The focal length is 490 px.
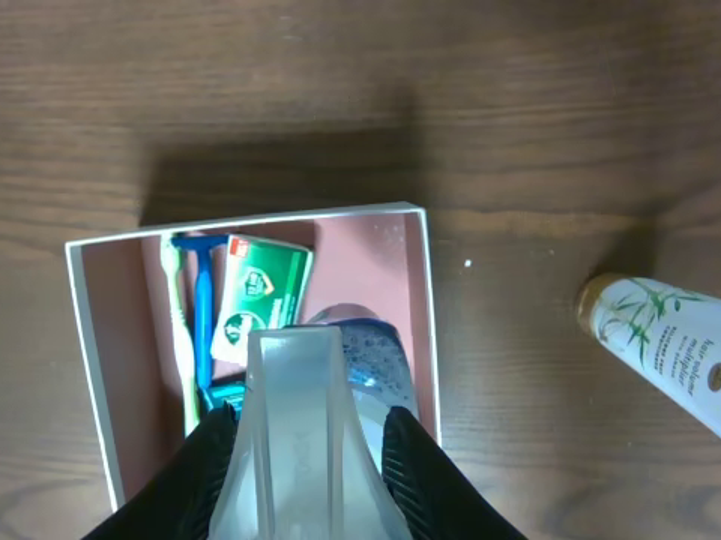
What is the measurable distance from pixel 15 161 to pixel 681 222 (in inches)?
18.10

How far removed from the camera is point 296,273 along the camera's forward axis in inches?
12.30

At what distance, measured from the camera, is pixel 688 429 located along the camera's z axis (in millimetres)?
365

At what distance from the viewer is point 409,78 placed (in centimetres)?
32.2

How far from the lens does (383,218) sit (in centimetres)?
33.5

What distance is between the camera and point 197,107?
0.322 m

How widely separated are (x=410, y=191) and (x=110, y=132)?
21.3 cm

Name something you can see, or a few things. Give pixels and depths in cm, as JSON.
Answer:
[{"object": "Pantene tube", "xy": [696, 360], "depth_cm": 23.5}]

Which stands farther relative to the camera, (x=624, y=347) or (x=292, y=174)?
(x=292, y=174)

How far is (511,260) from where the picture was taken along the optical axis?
1.126ft

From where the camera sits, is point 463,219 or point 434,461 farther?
point 463,219

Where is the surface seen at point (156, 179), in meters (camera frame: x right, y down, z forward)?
(-0.143, -0.064, 0.330)

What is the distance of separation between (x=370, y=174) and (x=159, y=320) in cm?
18.4

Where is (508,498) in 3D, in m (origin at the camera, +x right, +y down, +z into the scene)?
(0.109, 0.170, 0.374)

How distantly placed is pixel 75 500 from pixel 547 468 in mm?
368

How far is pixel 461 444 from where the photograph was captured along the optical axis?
1.202 ft

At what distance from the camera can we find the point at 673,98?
32.7 centimetres

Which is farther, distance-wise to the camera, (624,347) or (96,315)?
(624,347)
